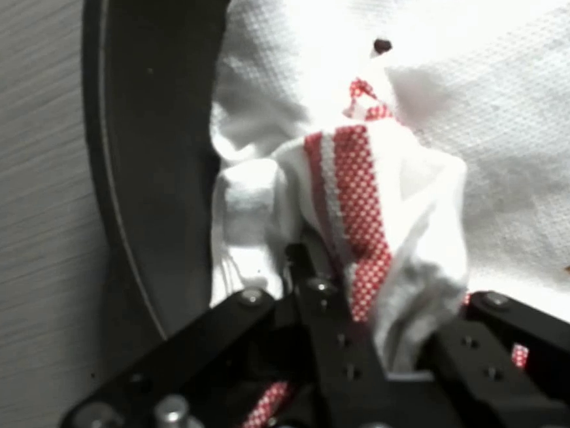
### Give an estimate of the distance between the black pan at column 153, row 169 and pixel column 159, row 21.
a: 4.5 centimetres b: 2.6 centimetres
a: 4.5 centimetres

### Is the distance from the camera to pixel column 244, row 391 smaller than the distance from the camera to pixel column 514, row 288?
a: Yes b: No
a: Yes

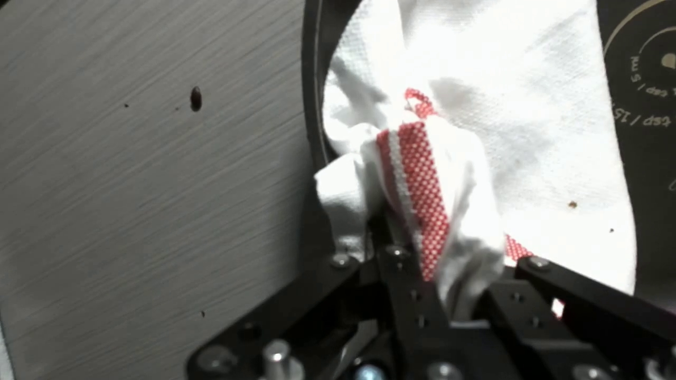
### Give an estimate of the distance between pixel column 515, row 85 and pixel column 508, row 89.
0.4 centimetres

### Is the distance from the camera to pixel column 170, row 72 smaller than the distance from the camera to pixel column 515, row 85?
a: No b: Yes
a: No

